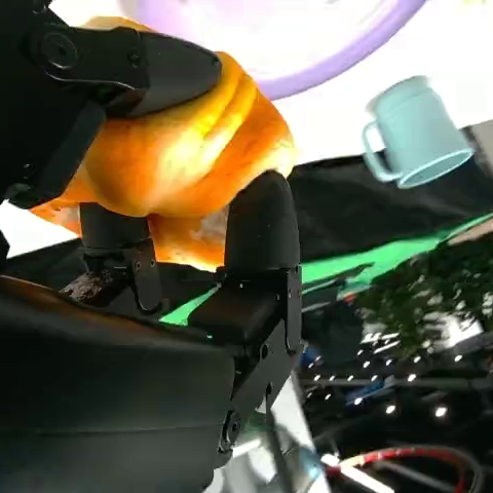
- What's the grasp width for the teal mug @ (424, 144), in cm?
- 9.5cm
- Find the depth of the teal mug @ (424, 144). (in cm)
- 40.6cm
